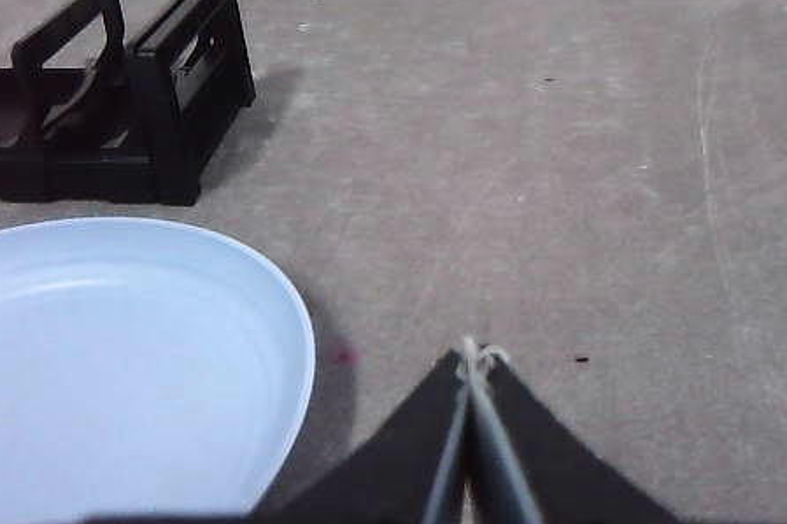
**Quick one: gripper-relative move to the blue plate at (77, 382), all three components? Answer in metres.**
0.143m to the left, 0.087m down, 0.128m forward.

